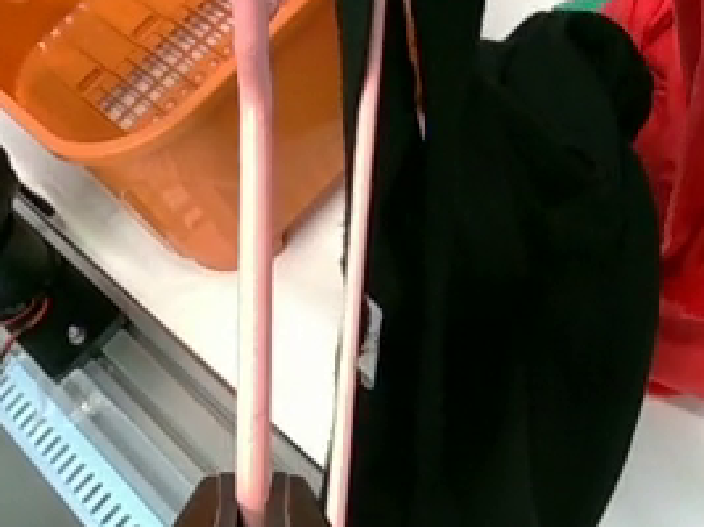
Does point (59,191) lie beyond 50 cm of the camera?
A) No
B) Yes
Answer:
B
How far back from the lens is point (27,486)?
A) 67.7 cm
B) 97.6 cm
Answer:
A
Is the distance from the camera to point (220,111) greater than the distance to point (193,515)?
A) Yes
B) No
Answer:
A
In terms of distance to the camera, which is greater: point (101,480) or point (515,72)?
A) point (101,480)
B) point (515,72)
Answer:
A
